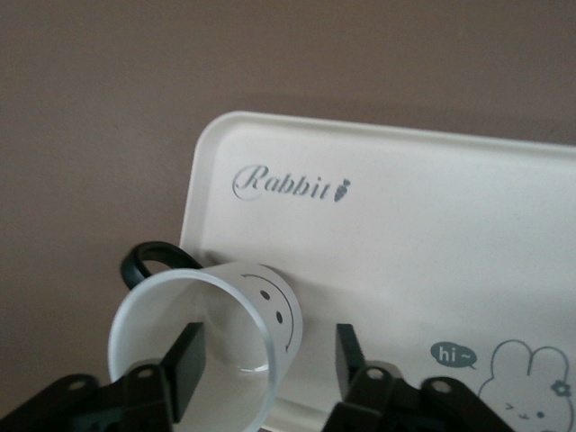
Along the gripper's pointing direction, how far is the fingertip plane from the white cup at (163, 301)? 4.3 centimetres
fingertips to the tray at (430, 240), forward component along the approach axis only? 6.9 centimetres
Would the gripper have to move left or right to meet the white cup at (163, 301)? Left
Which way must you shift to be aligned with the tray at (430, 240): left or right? Right
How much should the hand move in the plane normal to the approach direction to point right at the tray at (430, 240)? Right by 10.2 centimetres and up by 4.3 centimetres
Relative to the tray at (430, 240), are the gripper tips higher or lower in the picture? Lower
